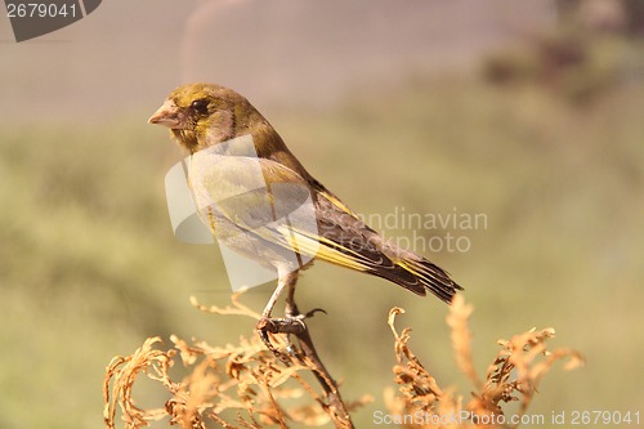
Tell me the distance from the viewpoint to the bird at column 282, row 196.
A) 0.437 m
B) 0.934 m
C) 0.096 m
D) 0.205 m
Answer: A)
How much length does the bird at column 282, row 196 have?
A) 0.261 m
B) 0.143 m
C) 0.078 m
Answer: B)
